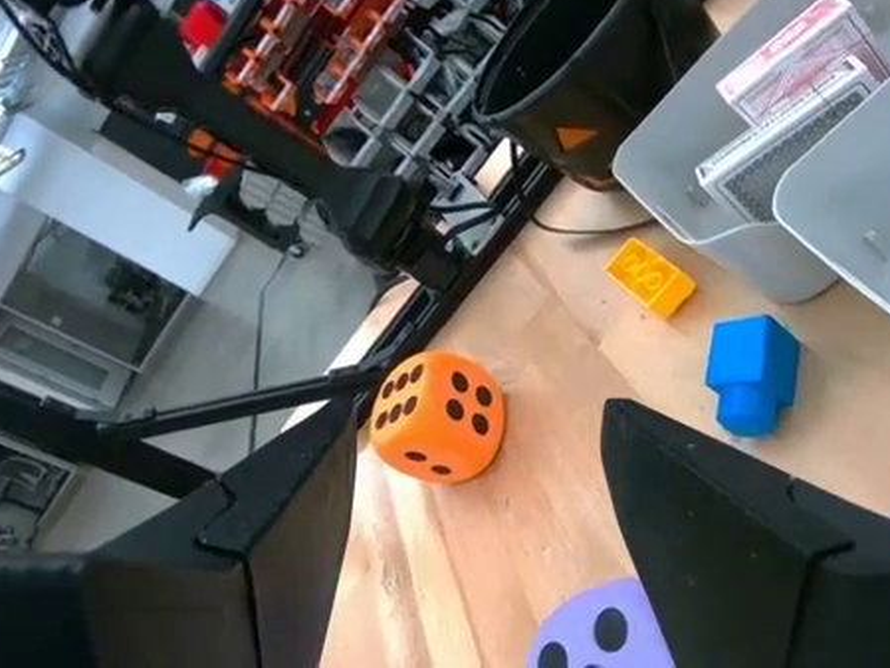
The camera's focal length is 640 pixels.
- Left or right: which direction should I push the blue block located at 754,353 to close its gap with the photo's centre line?
- left
- Of the left or right border of the picture, which does the box located at 823,36 sit nearer to?
- right
- Suppose a person claims the hollow orange cube located at 437,421 is closer to the lens than the blue block located at 754,353. Is that person wrong or right?
- wrong
- Does a push to the left in the image carry the hollow orange cube located at 437,421 toward or away from the blue block located at 754,353?
- away from
